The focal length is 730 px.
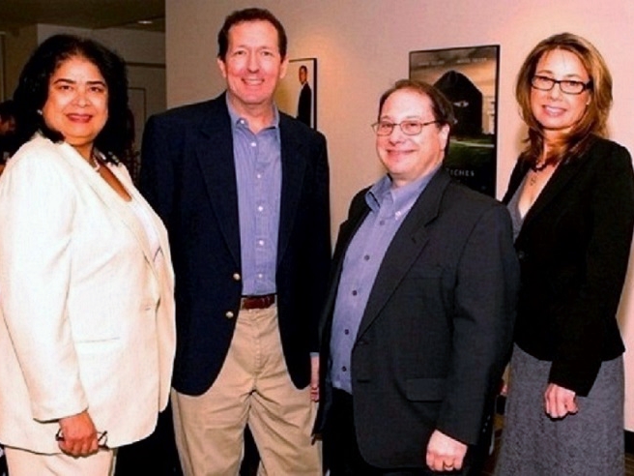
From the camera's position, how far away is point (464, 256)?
1.77 m

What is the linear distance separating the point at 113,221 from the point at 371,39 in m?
3.57

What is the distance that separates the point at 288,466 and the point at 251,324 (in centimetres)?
56

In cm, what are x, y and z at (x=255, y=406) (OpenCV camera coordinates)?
(-21, 56, 246)

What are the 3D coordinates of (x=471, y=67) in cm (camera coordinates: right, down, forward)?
(92, -102, 439)

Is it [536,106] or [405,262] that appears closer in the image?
[405,262]

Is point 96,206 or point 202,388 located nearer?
point 96,206

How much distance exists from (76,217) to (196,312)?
1.98ft

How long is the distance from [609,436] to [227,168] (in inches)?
52.6

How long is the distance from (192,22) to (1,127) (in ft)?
6.89

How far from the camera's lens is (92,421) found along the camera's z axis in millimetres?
1821

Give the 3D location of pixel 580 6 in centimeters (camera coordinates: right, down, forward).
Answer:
(137, -120, 382)

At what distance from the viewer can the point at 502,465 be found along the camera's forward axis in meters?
2.28

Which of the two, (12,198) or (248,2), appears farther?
(248,2)

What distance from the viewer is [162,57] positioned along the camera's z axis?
10239mm

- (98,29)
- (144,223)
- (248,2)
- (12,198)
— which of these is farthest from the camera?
(98,29)

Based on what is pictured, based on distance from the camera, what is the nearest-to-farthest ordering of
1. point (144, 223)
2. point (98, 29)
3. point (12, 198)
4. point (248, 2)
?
1. point (12, 198)
2. point (144, 223)
3. point (248, 2)
4. point (98, 29)

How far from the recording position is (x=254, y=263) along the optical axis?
7.46 ft

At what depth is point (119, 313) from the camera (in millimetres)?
1827

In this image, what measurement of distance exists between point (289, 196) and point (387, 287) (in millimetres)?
630

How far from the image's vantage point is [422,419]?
6.07ft

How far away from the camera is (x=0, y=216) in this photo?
170 centimetres

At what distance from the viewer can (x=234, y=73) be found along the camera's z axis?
228 centimetres
